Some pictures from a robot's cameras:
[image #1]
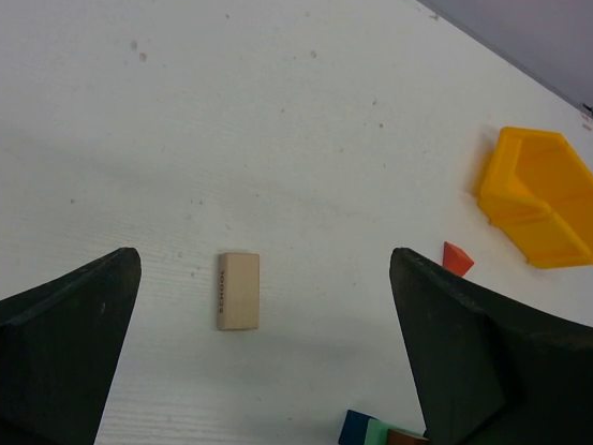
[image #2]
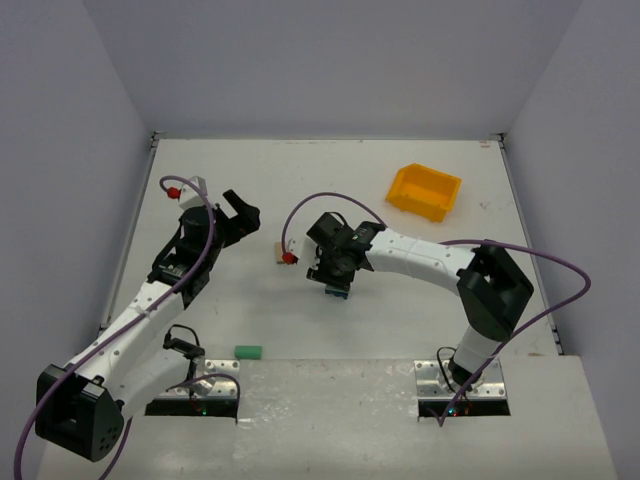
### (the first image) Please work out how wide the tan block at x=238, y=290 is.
Roughly 33mm

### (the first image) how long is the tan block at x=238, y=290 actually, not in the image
Roughly 60mm

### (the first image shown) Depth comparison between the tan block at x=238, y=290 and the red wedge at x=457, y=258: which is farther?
The red wedge

